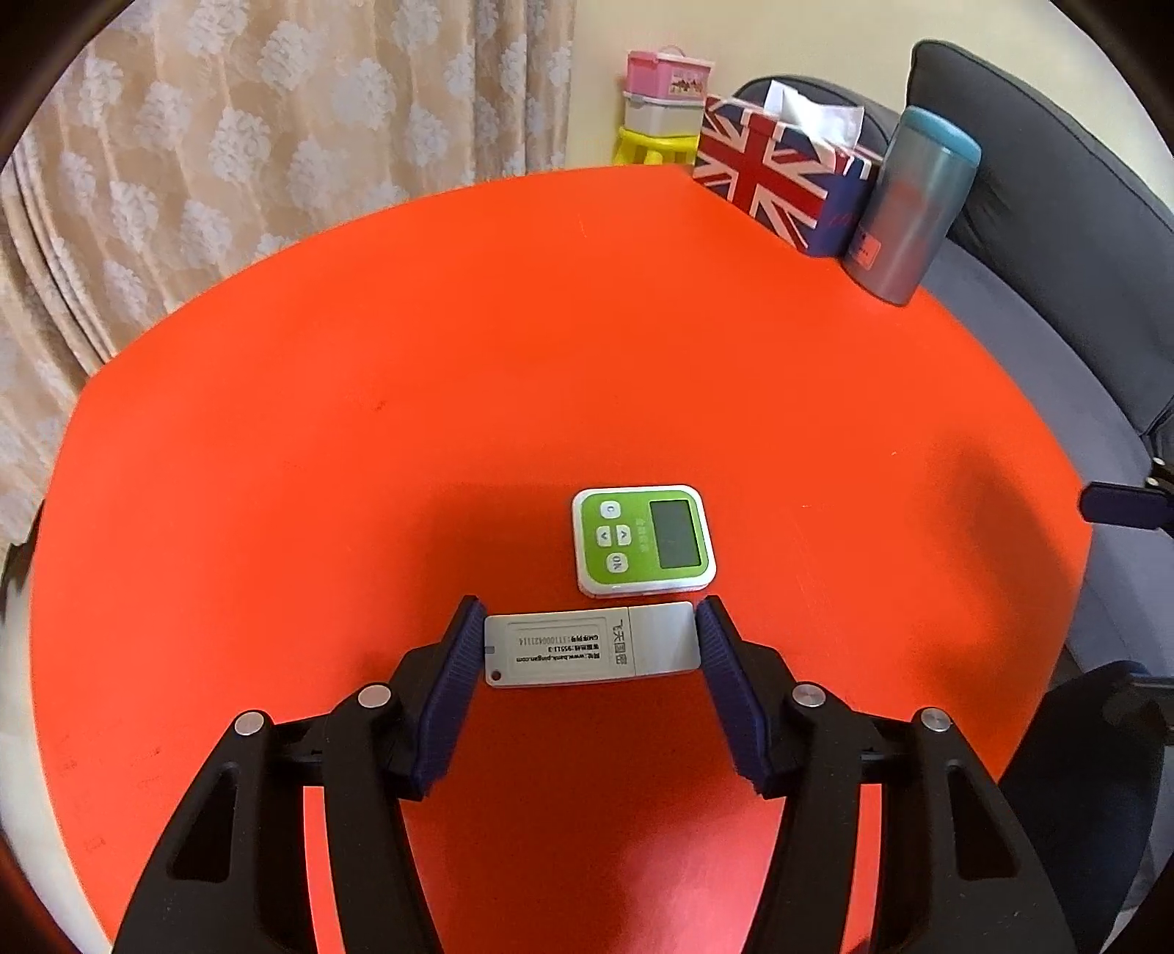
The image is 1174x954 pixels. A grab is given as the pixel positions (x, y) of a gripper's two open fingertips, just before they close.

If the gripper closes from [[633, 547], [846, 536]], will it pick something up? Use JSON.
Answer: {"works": false, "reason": "finger_hits_object"}

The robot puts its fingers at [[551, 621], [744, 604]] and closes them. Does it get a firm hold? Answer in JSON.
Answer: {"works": false, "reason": "slips"}

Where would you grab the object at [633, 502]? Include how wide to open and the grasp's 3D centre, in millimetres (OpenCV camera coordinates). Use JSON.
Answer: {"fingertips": [[540, 545], [732, 537]], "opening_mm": 70, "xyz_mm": [17, 16, 158]}

